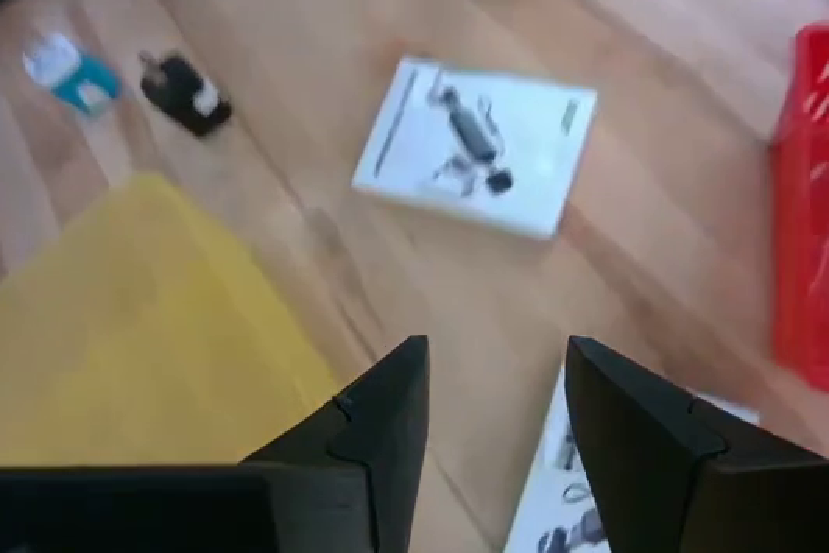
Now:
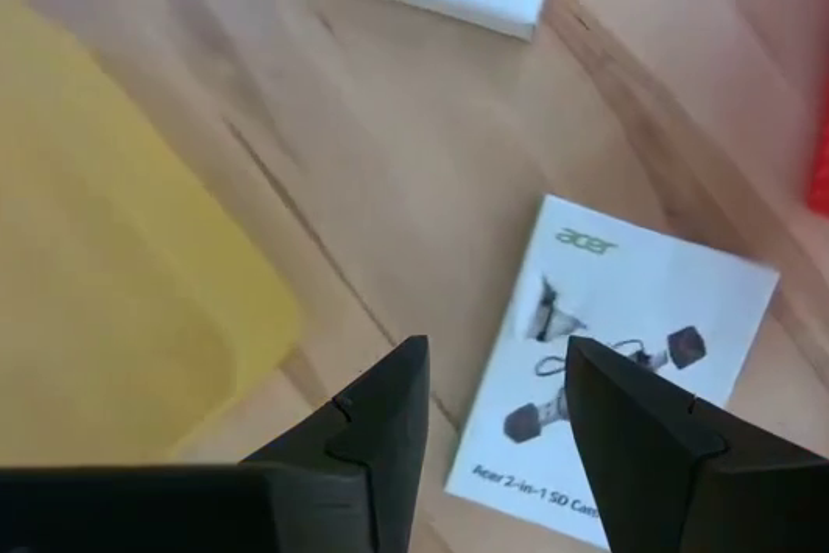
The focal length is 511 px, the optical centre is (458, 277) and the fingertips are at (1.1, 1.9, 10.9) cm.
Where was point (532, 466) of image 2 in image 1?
out of view
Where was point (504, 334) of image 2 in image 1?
[536, 464]
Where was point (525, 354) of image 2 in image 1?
[554, 482]
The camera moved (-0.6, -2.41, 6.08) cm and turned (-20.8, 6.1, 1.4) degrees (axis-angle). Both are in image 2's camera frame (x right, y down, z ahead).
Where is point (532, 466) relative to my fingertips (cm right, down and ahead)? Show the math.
Match in image 1: out of view, so can't triangulate
Depth ~ 19.1 cm
Right of the camera = (x - centre x) * depth / focal length = (532 - 458) * 19.1 / 511 = 2.8 cm
Down from the camera = (y - centre y) * depth / focal length = (466 - 277) * 19.1 / 511 = 7.1 cm
Offset = (right, down, depth) - fingertips = (2.8, 7.1, 19.1) - (1.1, 1.9, 10.9) = (1.7, 5.2, 8.2) cm
If I closed now, would that point be between the fingertips? no
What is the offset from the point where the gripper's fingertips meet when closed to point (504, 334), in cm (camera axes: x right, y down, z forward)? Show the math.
Match in image 1: (536, 464)
Lens distortion: small
With the camera's turn undone = (536, 464) rotated by (20.8, -6.1, -1.4) degrees = (479, 269)
Shift in y = 269 - 334 = -65 px
Pixels from centre = 269 - 277 = -8 px
Depth = (focal length * move down - pixels from centre * move ahead) / shift = (511 * (-2.41) - (-8) * 6.08) / (-65) = (-1231.51 - (-48.64)) / (-65) = -1182.87 / (-65) = 18.2 cm
Right of the camera = (x - centre x) * depth / focal length = (504 - 458) * 18.2 / 511 = 1.6 cm
Down from the camera = (y - centre y) * depth / focal length = (334 - 277) * 18.2 / 511 = 2.0 cm
Offset = (right, down, depth) - fingertips = (1.6, 2.0, 18.2) - (1.1, 1.9, 10.9) = (0.5, 0.1, 7.3) cm
If I closed now, would that point be between the fingertips? no
